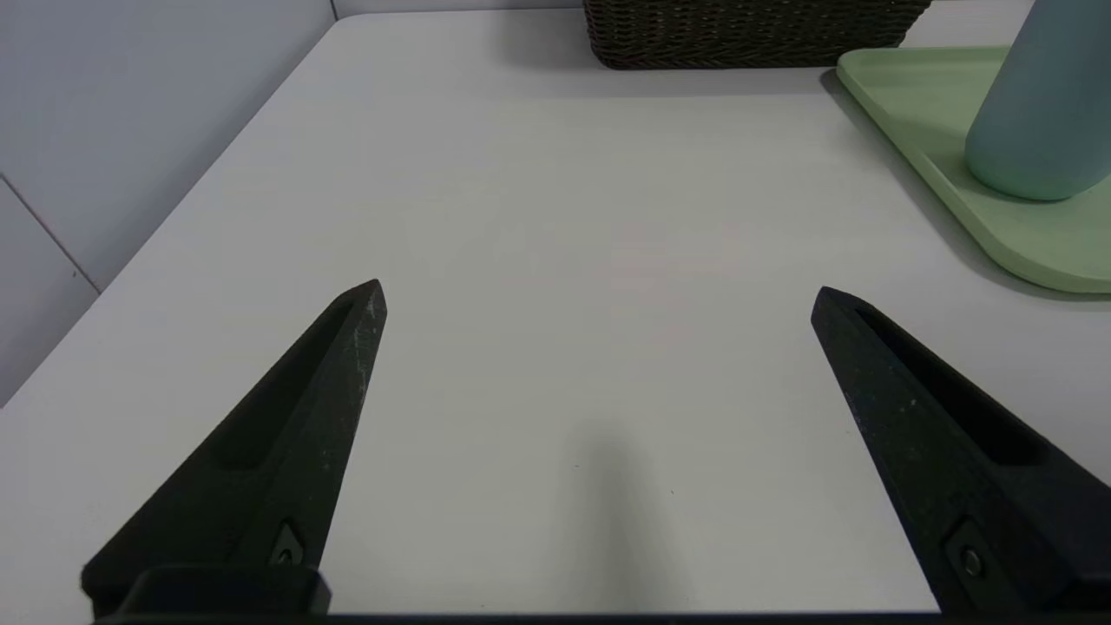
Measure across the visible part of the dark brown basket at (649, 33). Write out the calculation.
Actual size ≈ 23.7 cm
Edge pixels: (589, 34), (904, 34)
Apparent size = 904 - 589 = 315 px
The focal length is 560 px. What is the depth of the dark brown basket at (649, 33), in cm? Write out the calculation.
Distance from the camera = focal length * actual size / apparent size = 560 * 23.7 / 315 = 42.1 cm
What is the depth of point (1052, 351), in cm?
22.5
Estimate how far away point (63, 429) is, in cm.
21.5
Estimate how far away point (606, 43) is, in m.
0.425
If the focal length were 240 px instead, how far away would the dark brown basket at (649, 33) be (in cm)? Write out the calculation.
Distance from the camera = focal length * actual size / apparent size = 240 * 23.7 / 315 = 18.1 cm
